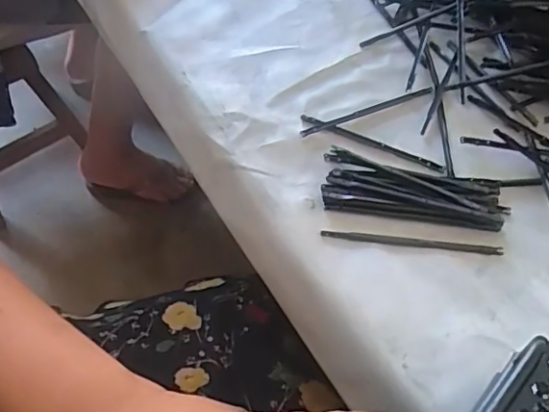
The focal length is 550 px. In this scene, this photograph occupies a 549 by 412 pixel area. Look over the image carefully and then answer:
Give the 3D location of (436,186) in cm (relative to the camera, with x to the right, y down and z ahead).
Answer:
(13.0, -1.6, 43.6)

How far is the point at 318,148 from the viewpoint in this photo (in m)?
0.480

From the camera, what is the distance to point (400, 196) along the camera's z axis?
0.432m

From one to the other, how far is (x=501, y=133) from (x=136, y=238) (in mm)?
776

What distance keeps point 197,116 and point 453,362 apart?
29.8cm

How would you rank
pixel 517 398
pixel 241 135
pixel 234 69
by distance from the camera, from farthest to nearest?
pixel 234 69 > pixel 241 135 > pixel 517 398

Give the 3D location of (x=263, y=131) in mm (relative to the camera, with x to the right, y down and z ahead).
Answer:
(-9, -67, 489)

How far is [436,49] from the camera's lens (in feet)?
1.775

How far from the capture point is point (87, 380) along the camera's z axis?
24.5cm

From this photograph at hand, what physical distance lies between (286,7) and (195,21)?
0.098m

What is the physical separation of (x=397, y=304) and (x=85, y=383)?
220 mm

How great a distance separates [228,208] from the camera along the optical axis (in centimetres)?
47.0

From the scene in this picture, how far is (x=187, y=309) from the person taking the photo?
47.8 centimetres

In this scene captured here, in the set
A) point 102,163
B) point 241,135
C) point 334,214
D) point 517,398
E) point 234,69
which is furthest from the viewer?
point 102,163

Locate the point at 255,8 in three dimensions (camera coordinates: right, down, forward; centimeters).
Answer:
(-2.1, -21.3, 58.8)

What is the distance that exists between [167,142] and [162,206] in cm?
12.8

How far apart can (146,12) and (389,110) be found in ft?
0.933

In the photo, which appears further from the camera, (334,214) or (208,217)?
(208,217)

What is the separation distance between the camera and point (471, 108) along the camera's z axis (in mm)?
496

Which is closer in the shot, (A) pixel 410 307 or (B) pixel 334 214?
(A) pixel 410 307

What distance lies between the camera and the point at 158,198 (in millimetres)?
1070

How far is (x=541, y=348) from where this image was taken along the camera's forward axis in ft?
0.939
